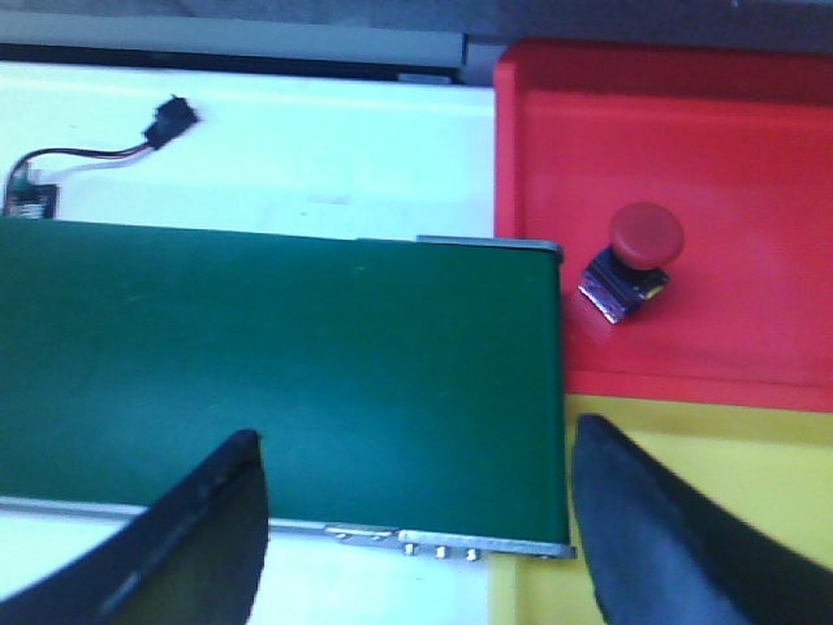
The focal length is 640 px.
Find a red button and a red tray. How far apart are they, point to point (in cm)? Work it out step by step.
Red button: pixel (646, 233), depth ≈ 33.5 cm
Red tray: pixel (712, 136), depth ≈ 45.8 cm
Offset across the image ≈ 12.1 cm
Depth offset = 45.8 - 33.5 = 12.3 cm
Straight-line distance = √(offset across the image² + depth offset²) = √(12.1² + 12.3²) = 17.3 cm
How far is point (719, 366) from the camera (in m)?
0.385
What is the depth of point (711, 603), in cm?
6.7
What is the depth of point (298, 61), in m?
0.496
